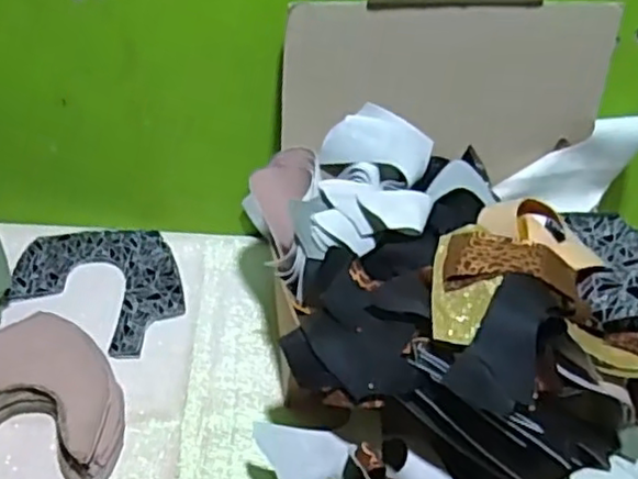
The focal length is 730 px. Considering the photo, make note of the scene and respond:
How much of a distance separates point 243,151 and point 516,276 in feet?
1.080

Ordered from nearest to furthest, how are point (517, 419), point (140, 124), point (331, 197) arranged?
1. point (517, 419)
2. point (331, 197)
3. point (140, 124)

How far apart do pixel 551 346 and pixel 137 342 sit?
1.283 ft

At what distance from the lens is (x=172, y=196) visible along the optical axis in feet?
2.735

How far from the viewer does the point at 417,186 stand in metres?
0.737

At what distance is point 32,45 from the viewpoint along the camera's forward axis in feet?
2.309

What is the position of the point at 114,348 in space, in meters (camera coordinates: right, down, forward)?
(-0.204, 0.109, 0.710)

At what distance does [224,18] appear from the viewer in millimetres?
697

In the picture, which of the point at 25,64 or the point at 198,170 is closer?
the point at 25,64

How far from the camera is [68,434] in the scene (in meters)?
0.603

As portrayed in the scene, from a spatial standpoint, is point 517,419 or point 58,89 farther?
point 58,89

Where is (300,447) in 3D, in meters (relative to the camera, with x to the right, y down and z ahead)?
(-0.016, 0.173, 0.601)

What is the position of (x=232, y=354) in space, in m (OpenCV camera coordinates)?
(-0.088, 0.116, 0.730)

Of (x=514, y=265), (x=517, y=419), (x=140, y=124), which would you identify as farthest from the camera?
(x=140, y=124)

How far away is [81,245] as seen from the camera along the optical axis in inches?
32.02

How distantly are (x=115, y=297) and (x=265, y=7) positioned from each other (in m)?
0.335

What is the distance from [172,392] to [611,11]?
1.763ft

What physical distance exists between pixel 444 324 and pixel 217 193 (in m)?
0.345

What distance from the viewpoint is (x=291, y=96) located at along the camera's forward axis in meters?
0.713

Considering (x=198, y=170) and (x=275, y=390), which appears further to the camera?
(x=198, y=170)

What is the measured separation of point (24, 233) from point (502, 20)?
21.94 inches

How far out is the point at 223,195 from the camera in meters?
0.830

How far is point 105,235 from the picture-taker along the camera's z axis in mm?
826
